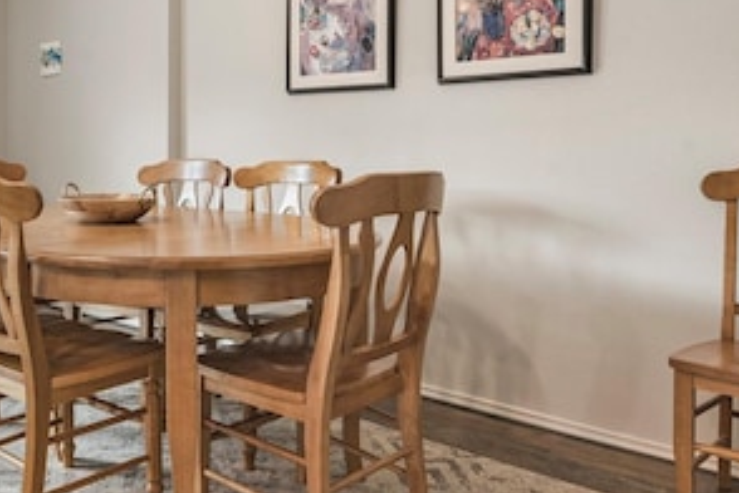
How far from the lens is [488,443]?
2.77 meters

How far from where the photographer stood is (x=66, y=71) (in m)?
4.31

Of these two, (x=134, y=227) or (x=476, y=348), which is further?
(x=476, y=348)

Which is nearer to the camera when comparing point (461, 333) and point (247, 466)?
point (247, 466)

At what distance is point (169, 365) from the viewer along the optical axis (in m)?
1.69

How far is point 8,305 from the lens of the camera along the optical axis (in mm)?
1618

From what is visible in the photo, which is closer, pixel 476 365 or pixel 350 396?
pixel 350 396

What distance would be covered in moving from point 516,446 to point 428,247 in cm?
110

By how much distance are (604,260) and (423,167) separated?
750 mm

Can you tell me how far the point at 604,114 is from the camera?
269 cm

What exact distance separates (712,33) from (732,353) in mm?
974

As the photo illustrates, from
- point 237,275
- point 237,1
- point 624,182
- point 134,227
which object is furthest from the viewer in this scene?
point 237,1

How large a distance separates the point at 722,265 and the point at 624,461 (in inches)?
27.4

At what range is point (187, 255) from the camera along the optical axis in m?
1.64

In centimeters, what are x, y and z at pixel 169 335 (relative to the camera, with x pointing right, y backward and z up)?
(-46, -166, -20)

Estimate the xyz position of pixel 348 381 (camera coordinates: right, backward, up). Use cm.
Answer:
(-6, -179, -30)

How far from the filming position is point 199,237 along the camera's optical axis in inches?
76.9

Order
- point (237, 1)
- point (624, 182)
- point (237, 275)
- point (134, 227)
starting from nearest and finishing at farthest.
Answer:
point (237, 275)
point (134, 227)
point (624, 182)
point (237, 1)

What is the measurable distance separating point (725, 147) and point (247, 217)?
4.85 feet

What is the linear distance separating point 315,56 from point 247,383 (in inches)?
76.6

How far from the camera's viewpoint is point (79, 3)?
13.7 feet

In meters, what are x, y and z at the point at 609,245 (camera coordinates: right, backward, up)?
(0.77, -2.74, 0.02)

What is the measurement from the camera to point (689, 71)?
99.9 inches
